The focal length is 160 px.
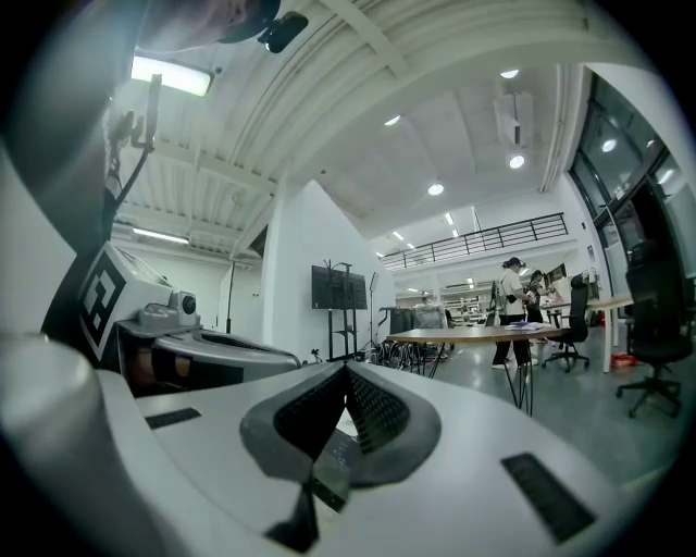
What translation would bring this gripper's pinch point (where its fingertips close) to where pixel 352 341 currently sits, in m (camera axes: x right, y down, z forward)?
(0.097, 1.002, 2.713)

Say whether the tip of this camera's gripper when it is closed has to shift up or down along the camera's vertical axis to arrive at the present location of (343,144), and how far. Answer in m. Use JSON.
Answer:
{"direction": "up", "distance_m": 1.265}

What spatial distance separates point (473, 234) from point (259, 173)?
645.9 centimetres

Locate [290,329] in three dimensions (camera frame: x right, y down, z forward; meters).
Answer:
(-0.483, 0.402, 1.323)

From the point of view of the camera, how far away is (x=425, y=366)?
235.9 centimetres

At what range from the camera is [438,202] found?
5728 mm

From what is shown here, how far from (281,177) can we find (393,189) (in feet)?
16.83

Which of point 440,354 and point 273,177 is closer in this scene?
point 440,354

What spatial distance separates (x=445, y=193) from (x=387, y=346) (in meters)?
6.22

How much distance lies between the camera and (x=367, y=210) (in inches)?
265.01

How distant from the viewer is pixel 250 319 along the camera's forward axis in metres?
3.70

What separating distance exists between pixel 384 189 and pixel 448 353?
5627 mm

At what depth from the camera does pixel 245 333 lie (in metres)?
3.58

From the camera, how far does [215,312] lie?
131.72 inches

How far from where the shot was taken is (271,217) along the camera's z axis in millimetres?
2133

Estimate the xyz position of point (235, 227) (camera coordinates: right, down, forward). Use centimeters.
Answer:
(-218.8, -105.1, 274.8)

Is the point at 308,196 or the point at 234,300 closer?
the point at 308,196

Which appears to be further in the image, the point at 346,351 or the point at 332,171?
the point at 332,171

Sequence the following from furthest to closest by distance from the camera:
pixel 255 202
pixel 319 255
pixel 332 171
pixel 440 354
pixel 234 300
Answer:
pixel 332 171, pixel 234 300, pixel 319 255, pixel 255 202, pixel 440 354

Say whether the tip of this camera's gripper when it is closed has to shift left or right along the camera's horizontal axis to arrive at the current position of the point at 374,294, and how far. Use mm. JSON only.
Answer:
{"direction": "right", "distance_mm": 623}

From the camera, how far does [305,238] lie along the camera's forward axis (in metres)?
2.59

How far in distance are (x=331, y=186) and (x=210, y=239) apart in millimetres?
4265

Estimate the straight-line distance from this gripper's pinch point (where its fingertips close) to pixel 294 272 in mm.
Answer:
1417

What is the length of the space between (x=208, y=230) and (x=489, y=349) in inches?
239.91

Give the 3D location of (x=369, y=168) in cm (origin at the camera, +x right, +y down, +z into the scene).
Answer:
(69.3, -369.6, 468.2)

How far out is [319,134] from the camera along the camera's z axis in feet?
3.90

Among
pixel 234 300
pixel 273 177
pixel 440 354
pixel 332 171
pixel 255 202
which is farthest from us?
pixel 332 171
